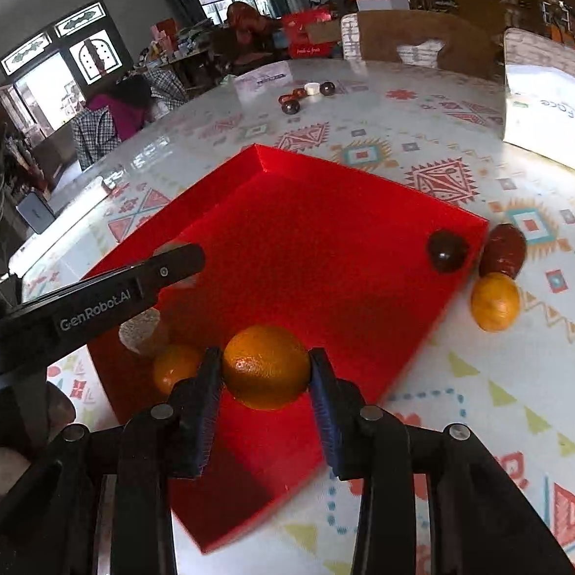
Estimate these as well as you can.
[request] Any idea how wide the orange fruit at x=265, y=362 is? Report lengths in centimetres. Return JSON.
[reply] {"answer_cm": 3.2}
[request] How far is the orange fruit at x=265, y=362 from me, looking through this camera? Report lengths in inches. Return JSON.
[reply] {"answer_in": 4.0}
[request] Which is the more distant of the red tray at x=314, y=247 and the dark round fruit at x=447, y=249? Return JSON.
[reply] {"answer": "red tray"}
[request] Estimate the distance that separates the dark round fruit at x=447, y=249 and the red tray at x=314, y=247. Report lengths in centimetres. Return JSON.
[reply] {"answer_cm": 9.7}
